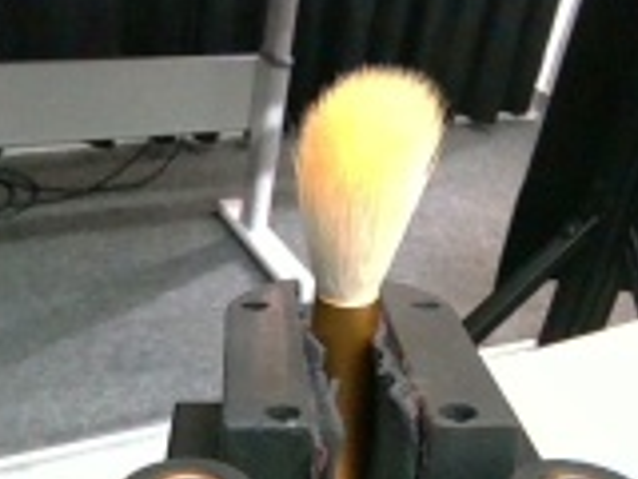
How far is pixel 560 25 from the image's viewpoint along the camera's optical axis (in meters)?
2.684

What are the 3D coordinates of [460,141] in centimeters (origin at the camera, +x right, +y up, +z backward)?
(40.1, 27.6, -258.7)

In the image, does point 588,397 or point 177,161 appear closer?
point 588,397

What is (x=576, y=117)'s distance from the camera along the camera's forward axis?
1452 mm

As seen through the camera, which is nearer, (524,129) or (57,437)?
(57,437)

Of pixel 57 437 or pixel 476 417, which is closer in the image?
pixel 476 417

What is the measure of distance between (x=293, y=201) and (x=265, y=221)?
0.276 m

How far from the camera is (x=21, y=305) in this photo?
1540mm

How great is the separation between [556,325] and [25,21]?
1.220 meters

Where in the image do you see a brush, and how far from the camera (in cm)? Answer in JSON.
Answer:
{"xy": [352, 305], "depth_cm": 9.8}

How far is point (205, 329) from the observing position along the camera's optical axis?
1.561m

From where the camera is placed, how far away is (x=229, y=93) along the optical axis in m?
1.717

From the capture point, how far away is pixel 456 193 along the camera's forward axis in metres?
2.264

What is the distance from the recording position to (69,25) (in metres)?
1.858

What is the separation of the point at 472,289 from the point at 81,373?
2.768 ft

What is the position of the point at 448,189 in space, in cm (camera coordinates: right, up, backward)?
(32.4, 12.2, -227.3)

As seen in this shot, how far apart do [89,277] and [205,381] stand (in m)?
0.376

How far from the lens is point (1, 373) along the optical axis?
137.0 cm
